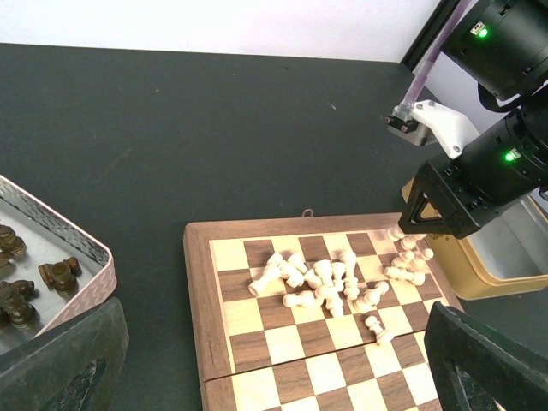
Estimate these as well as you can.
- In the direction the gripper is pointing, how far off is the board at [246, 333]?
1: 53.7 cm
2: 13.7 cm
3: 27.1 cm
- 2: 13.7 cm
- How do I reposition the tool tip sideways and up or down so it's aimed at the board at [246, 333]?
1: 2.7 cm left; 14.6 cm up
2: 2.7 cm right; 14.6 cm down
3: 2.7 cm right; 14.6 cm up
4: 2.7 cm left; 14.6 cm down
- 4: 2.7 cm left; 14.6 cm down
